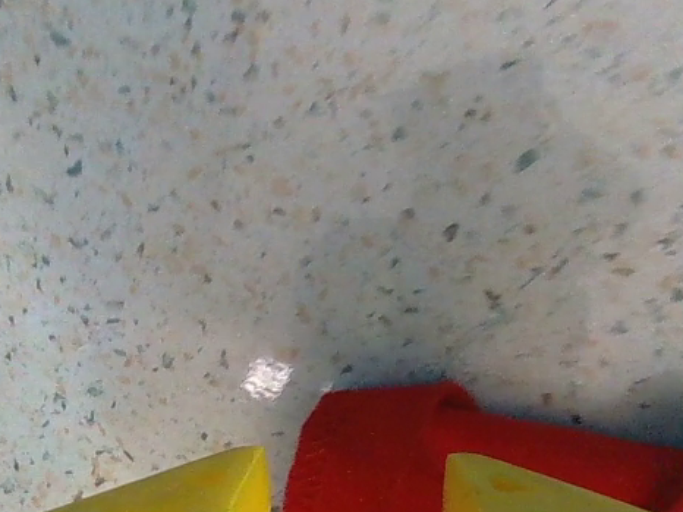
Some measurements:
### Checking: how far is the spot at (x=318, y=47) from my camera right now (m)?
0.106 m

### So how far away from us is the spot at (x=24, y=88) in this picture (m)?
0.119 m

### Distance between the spot at (x=24, y=88) and the red cloth at (x=370, y=434) please
Measure in m.
0.100 m

### Who's farther from the camera here, the spot at (x=211, y=484) or the red cloth at (x=370, y=434)?
the red cloth at (x=370, y=434)

### Tell me how far it is between the spot at (x=235, y=194) and the spot at (x=611, y=15). Measure in m.
0.075 m

### Tell me how far into the scene the spot at (x=543, y=327) sits, measured from the camera. Measure in m.
0.109 m

### Tell me the distance from the camera to the spot at (x=235, y=194). Measure in m.
0.116 m

